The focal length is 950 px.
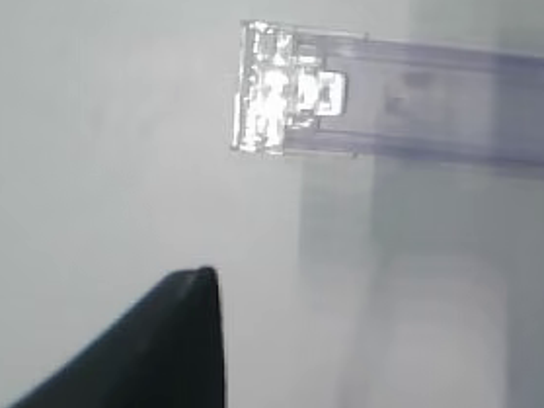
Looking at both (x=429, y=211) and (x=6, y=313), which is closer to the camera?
(x=429, y=211)

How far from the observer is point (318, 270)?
293 mm

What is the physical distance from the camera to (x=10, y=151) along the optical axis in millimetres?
298

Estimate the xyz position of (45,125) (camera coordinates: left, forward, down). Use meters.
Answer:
(0.066, 0.295, -0.024)

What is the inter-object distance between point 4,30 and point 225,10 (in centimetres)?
6.4

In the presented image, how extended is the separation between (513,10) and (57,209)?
0.15m

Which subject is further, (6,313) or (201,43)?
(6,313)

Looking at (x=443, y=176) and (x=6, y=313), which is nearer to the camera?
(x=443, y=176)

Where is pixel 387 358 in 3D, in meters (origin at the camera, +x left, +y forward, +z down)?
(-0.035, 0.295, 0.046)

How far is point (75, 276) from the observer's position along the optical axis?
0.991 feet

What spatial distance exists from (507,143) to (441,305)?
5.3 centimetres

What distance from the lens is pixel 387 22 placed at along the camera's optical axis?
0.28 meters

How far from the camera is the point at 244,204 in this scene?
292 mm

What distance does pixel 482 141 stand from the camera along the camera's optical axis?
0.28 metres

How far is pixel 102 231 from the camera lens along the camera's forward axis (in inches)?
11.76

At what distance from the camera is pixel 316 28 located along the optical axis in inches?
11.08

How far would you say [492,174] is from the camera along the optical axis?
0.926ft

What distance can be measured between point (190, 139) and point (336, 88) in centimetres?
4.6

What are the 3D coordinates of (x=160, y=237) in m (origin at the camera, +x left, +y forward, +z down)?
(0.033, 0.297, 0.009)

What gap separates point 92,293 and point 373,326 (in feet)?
0.28

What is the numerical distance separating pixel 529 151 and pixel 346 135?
5.5cm
